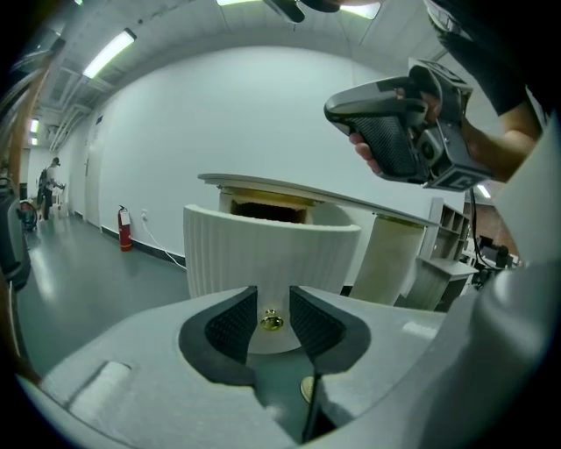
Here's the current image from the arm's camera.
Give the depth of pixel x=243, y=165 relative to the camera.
Approximately 0.882 meters.
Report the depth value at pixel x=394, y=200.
Close to 0.885 meters.
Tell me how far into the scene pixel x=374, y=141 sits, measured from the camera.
Around 0.126 meters.
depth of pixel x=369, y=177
Maybe 0.863 meters.
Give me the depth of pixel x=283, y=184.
About 0.295 meters.
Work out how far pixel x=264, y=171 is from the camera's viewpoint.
It's 0.886 meters away.
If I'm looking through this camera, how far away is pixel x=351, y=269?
1.006 meters from the camera.
